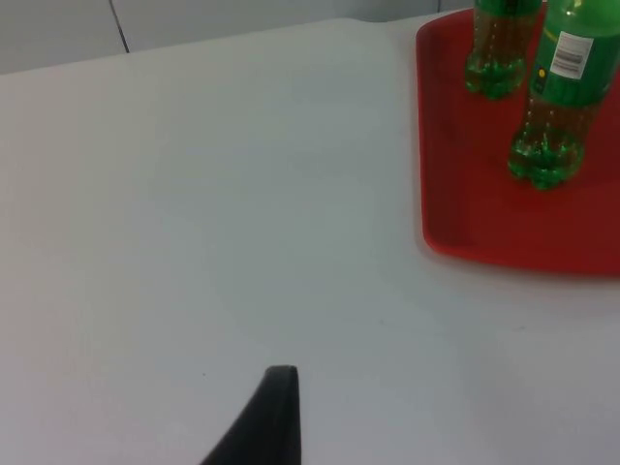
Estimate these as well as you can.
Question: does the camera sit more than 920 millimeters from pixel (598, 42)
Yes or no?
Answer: no

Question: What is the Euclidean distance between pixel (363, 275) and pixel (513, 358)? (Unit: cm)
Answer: Approximately 13.0 centimeters.

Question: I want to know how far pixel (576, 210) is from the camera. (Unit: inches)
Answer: About 20.4 inches from the camera.

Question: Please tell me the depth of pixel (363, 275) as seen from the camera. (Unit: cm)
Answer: I'd say 48.8 centimeters.

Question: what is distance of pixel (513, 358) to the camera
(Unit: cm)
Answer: 43.4 centimeters from the camera.

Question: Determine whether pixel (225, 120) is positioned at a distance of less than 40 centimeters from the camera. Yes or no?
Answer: no

